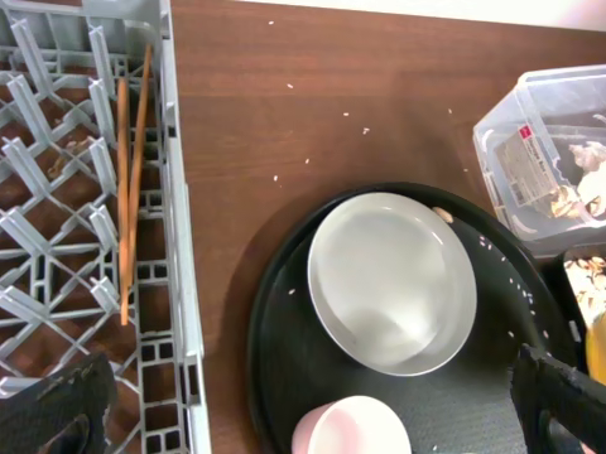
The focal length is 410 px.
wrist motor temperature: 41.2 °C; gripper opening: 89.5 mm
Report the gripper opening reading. 89.5 mm
Is the pink cup at <352, 433> at less than 20 inches from the camera? Answer in JSON. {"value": true}
Please report the distance between the lens and the point at <264, 366>. I need it in inches. Round it. Answer in JSON. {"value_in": 14}
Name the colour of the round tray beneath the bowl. The round tray is black.
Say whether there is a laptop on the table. No, there is no laptop on the table.
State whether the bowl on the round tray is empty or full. Empty.
